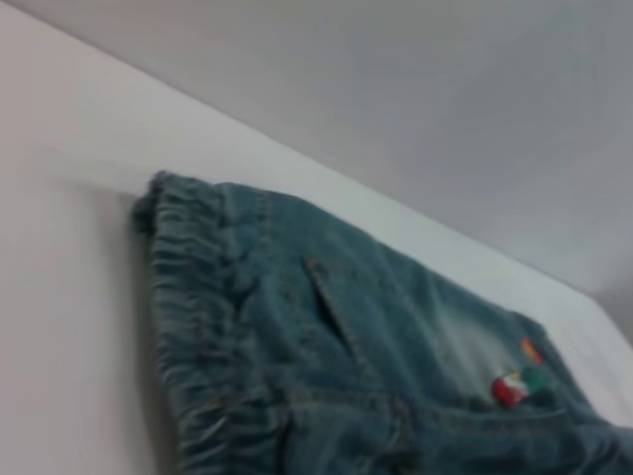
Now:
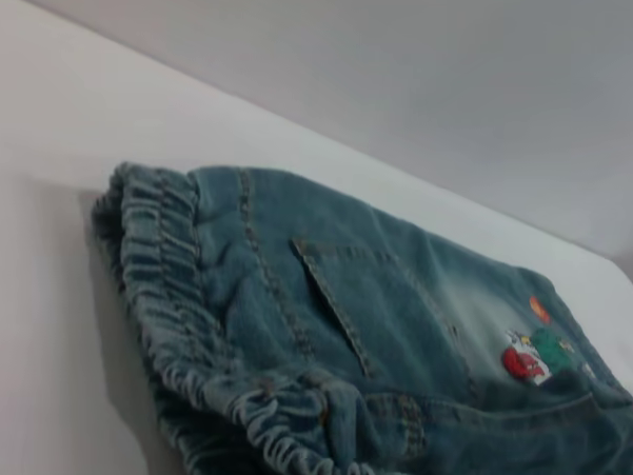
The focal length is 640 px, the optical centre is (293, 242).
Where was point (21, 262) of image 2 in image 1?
[72, 246]
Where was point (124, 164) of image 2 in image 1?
[162, 172]
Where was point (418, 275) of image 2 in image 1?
[416, 304]
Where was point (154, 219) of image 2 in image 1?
[183, 222]
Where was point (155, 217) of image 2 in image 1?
[184, 220]
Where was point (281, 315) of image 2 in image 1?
[289, 315]
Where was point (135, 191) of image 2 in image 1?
[169, 196]
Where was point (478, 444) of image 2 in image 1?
[461, 444]
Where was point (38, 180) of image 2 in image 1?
[88, 183]
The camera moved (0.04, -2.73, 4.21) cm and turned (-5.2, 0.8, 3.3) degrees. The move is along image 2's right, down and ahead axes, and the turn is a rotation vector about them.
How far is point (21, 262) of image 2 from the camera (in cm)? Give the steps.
In image 1: (72, 246)
Lens distortion: small
With the camera's turn undone = (72, 246) rotated by (5.2, -0.8, -3.3) degrees = (60, 201)
Parallax in y = 201 - 262 = -61 px
Pixels from centre = 201 - 242 = -41 px
Depth = (focal length * move down - pixels from centre * move ahead) / parallax = (640 * (-2.73) - (-41) * 4.21) / (-61) = (-1747.2 - (-172.61)) / (-61) = -1574.59 / (-61) = 25.8 cm
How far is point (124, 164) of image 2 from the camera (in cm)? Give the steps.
In image 1: (162, 172)
Lens distortion: small
With the camera's turn undone = (162, 172) rotated by (5.2, -0.8, -3.3) degrees = (145, 120)
Parallax in y = 120 - 164 = -44 px
Pixels from centre = 120 - 242 = -122 px
Depth = (focal length * move down - pixels from centre * move ahead) / parallax = (640 * (-2.73) - (-122) * 4.21) / (-44) = (-1747.2 - (-513.62)) / (-44) = -1233.58 / (-44) = 28.0 cm
